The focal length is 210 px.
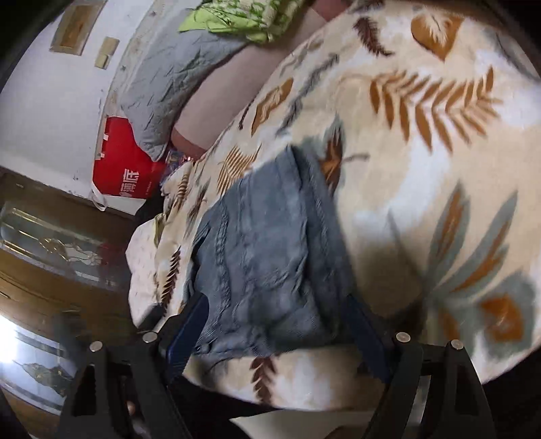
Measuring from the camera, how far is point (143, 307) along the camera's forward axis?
0.58 m

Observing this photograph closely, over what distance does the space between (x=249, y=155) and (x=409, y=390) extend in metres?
0.40

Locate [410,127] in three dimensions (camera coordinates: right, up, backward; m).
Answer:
(0.122, 0.099, -0.137)

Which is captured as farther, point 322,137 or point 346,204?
point 322,137

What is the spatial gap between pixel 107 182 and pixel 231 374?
2.792 ft

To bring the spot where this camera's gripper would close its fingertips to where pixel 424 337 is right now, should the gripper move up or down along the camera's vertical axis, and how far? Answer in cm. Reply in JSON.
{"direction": "down", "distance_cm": 3.0}

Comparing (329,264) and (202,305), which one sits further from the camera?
(329,264)

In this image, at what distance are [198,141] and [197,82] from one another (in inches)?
9.00

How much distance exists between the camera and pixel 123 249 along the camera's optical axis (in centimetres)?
114.9

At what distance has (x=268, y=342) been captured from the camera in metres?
0.17

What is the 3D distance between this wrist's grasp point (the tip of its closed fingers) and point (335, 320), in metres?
0.06

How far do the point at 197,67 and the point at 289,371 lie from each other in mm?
744

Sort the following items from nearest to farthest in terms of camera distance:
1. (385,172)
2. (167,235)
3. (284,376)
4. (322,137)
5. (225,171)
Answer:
(385,172)
(284,376)
(322,137)
(225,171)
(167,235)

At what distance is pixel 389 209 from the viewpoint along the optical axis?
142 mm

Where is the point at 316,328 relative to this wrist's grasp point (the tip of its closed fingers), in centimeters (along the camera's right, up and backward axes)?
(3.2, -3.4, -2.0)

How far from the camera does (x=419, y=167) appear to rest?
12.8 cm

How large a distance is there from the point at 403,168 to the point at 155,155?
85.2 cm

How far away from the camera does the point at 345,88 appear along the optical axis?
17.7 cm

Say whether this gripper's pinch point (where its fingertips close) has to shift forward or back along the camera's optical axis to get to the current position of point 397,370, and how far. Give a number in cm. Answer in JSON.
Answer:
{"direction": "back", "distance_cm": 7.8}

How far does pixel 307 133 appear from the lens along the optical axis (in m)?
0.25

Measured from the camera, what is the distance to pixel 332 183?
199 millimetres

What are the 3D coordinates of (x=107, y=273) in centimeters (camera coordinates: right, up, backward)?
(-107.9, -23.4, -100.8)

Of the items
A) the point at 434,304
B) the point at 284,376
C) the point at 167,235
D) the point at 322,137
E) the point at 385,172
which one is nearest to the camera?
the point at 434,304

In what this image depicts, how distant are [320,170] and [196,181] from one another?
49.6cm

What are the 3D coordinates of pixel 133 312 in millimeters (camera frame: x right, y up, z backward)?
(-537, -286, -621)

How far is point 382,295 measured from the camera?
13.0 centimetres

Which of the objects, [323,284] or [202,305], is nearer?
[202,305]
